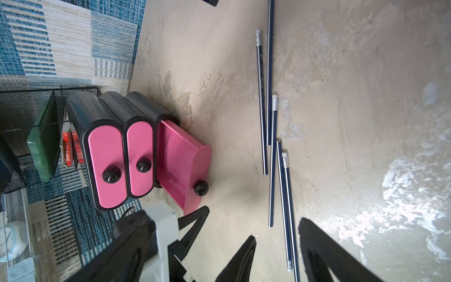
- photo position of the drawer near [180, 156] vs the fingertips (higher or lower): Higher.
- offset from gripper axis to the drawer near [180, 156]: 10.8 centimeters left / 12.4 centimeters down.
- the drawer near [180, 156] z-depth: 39.5 centimeters.
